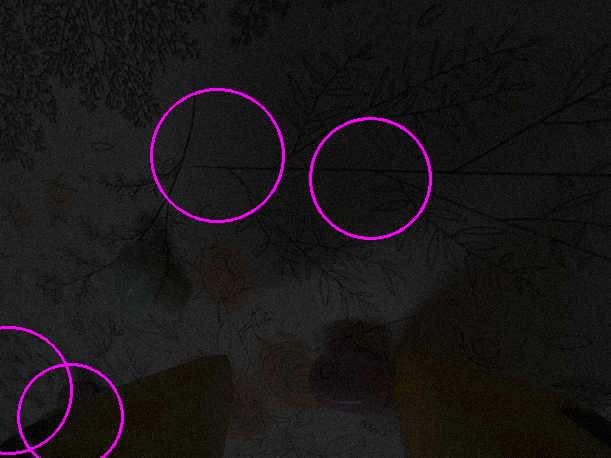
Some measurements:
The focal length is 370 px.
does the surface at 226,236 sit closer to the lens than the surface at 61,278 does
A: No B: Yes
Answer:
B
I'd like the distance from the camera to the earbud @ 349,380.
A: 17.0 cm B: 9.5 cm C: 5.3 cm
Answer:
B
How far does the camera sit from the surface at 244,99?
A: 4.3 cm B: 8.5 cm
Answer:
B
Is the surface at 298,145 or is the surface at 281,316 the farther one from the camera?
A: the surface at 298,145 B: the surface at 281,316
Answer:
B
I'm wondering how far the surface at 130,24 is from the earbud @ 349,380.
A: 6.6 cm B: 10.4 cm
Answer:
B
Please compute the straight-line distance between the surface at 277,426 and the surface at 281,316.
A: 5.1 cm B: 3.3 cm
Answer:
A
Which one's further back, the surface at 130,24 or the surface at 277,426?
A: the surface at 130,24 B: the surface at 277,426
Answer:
B
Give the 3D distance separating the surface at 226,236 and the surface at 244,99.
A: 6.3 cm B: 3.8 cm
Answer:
B
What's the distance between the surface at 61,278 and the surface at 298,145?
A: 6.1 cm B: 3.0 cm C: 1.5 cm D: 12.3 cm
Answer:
D
